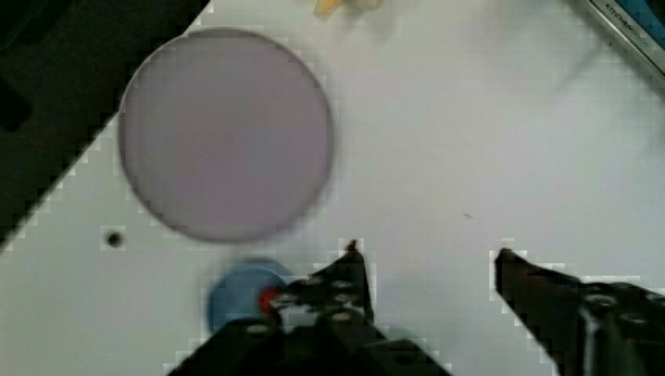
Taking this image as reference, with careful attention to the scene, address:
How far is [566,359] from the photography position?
14.0cm

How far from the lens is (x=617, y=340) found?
0.114 meters

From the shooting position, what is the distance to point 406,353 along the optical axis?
0.085 meters

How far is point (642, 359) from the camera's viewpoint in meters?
0.104

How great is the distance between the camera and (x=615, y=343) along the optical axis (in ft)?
0.377

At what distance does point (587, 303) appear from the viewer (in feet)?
0.430

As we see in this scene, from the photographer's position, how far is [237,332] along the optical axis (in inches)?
3.93

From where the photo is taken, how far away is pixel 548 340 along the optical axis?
0.500ft

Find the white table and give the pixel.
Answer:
[471,141]
